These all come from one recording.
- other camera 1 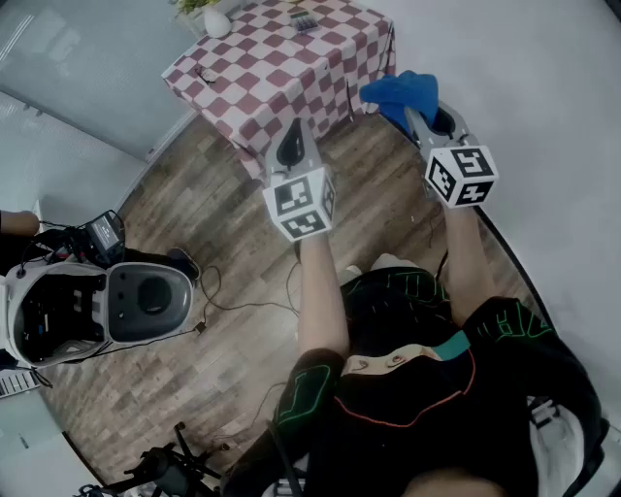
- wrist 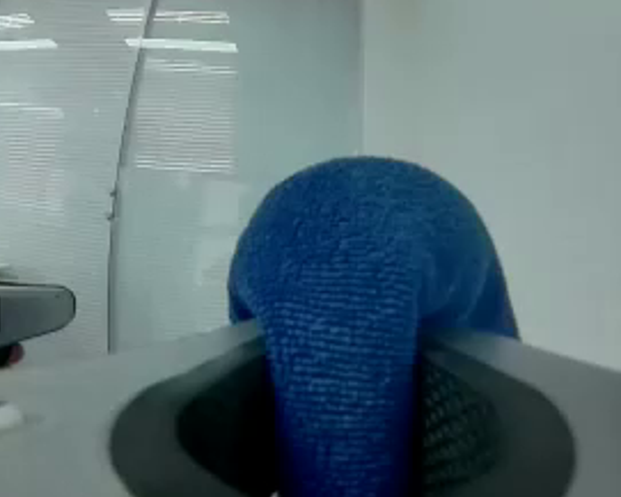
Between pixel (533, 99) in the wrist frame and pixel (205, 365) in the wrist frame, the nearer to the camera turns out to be pixel (205, 365) in the wrist frame.
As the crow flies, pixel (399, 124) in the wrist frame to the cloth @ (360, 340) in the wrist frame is one hundred fifty-seven centimetres.
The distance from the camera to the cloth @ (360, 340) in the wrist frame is seven centimetres.
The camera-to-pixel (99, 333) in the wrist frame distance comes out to one hundred forty-eight centimetres.
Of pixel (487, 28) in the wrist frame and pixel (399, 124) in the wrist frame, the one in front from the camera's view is pixel (487, 28) in the wrist frame.
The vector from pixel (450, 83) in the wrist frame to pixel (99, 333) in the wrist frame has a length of one hundred eighty centimetres.
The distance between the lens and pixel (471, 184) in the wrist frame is one hundred two centimetres.
